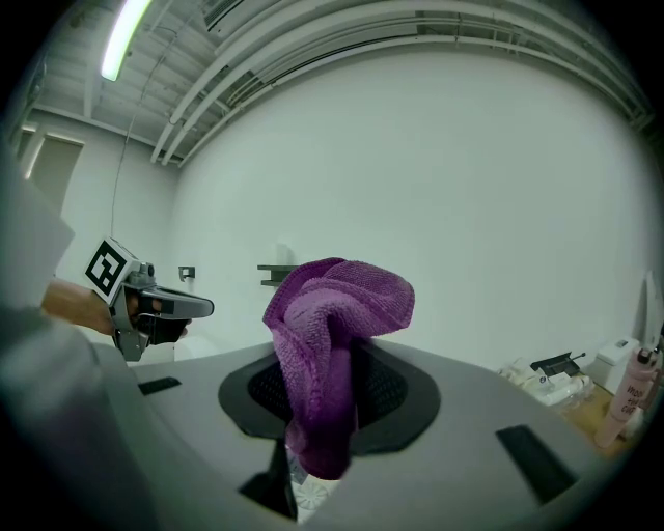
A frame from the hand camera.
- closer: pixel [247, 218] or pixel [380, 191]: pixel [380, 191]
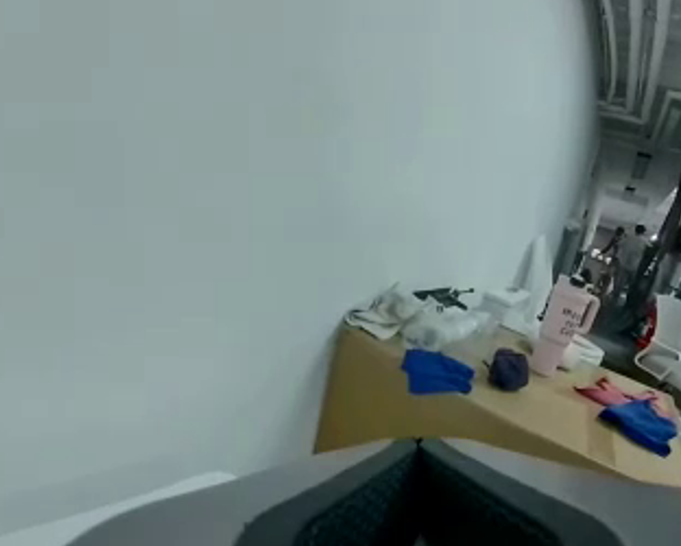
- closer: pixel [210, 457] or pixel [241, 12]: pixel [241, 12]
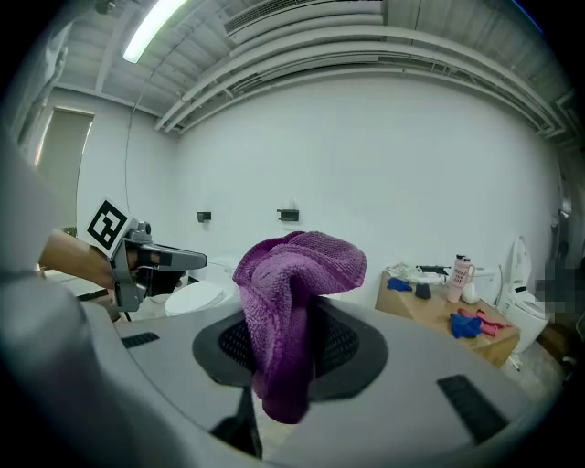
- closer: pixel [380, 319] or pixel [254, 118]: pixel [380, 319]
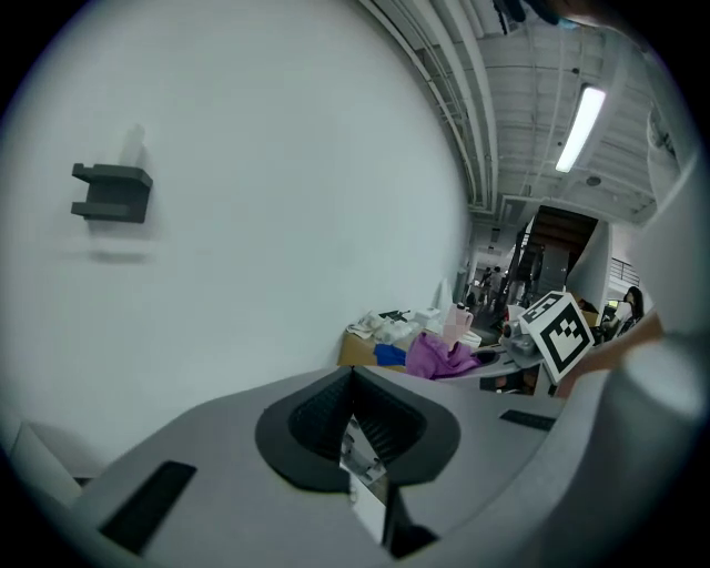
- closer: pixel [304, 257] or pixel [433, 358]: pixel [433, 358]
